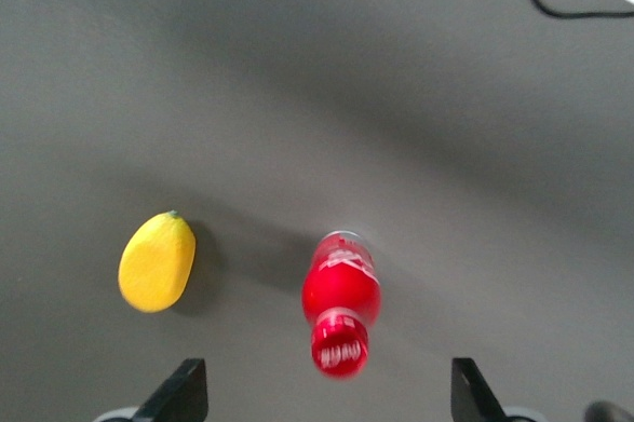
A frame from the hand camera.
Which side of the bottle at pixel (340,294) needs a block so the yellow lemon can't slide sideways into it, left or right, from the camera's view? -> Left
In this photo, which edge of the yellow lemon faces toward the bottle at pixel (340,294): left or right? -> Right
